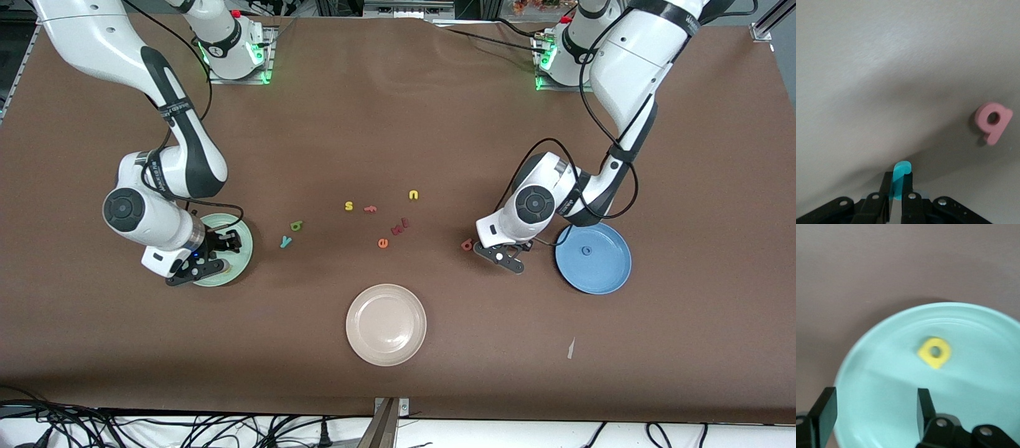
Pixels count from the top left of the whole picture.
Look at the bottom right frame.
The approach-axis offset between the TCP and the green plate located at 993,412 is 2.2 inches.
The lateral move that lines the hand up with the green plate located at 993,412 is 4.1 inches right.
